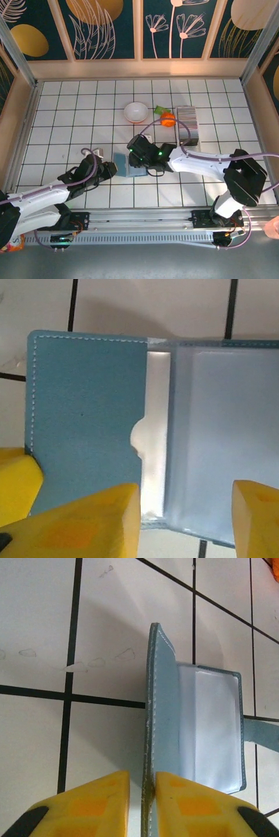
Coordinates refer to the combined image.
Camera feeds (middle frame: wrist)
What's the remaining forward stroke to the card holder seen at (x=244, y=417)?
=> 2.6 inches
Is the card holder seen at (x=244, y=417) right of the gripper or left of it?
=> right
